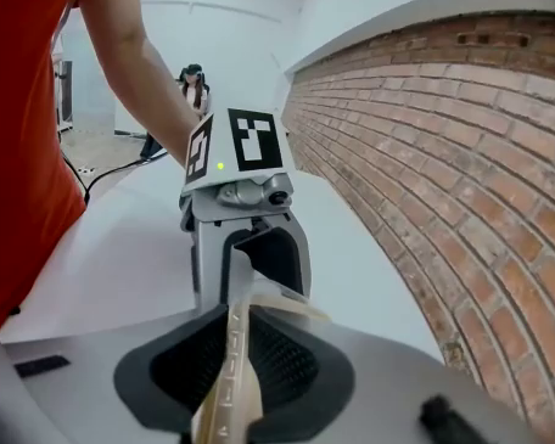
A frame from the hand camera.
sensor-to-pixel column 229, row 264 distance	5.8 inches
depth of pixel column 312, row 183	25.9 inches
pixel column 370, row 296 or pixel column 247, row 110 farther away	pixel column 370, row 296
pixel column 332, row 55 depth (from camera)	45.2 inches
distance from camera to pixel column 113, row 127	82.1 inches
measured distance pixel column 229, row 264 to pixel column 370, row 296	10.8 inches
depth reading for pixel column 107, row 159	61.0 inches
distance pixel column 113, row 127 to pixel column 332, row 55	129.6 inches
